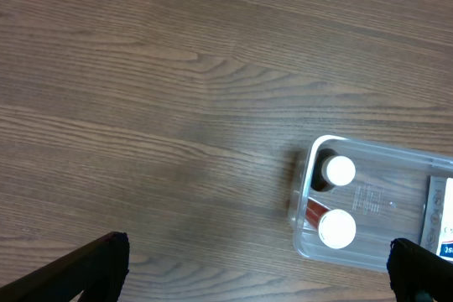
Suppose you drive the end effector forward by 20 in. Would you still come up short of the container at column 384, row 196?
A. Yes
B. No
B.
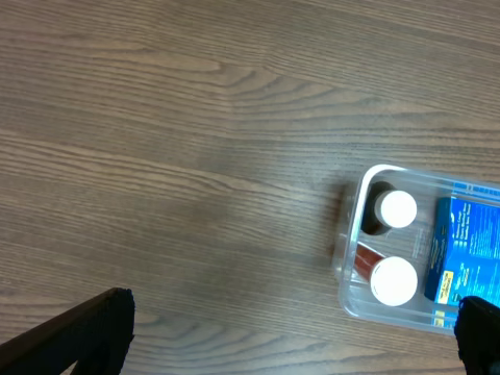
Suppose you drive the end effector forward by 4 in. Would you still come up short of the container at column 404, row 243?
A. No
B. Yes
B.
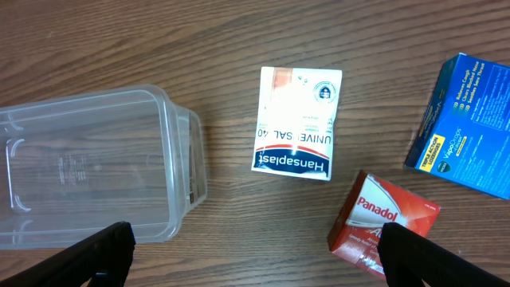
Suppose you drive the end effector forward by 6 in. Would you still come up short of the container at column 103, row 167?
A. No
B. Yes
B.
